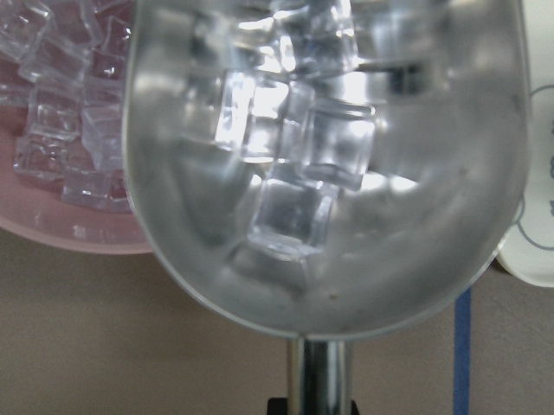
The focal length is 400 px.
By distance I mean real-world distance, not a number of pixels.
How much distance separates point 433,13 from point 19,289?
0.850 feet

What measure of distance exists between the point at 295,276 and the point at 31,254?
204mm

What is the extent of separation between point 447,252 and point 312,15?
3.20 inches

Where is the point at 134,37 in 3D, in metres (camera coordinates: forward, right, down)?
(0.107, -0.038, -0.045)

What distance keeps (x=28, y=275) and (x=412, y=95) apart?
0.237m

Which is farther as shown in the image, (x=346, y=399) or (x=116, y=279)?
(x=116, y=279)

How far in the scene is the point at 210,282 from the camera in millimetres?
103

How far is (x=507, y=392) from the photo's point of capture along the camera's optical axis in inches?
9.61

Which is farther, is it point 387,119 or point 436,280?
point 387,119

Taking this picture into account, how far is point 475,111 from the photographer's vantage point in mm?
119

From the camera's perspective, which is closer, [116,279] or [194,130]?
[194,130]

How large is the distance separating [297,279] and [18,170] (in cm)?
14.7

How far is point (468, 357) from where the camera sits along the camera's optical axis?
0.801 ft

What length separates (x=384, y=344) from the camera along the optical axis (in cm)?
24.3

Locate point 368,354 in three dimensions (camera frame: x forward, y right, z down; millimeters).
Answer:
(243, 55, 90)

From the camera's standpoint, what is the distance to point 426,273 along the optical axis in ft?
0.336

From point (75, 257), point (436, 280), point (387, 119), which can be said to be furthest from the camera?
point (75, 257)

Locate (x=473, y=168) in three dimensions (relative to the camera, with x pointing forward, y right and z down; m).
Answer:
(0.111, 0.054, -0.011)

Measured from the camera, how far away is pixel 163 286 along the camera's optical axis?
0.242 metres

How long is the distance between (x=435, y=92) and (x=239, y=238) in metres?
0.074

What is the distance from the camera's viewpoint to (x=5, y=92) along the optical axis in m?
0.186

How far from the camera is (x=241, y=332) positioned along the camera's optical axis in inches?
9.55

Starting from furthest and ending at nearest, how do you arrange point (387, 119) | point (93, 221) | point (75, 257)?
point (75, 257)
point (93, 221)
point (387, 119)
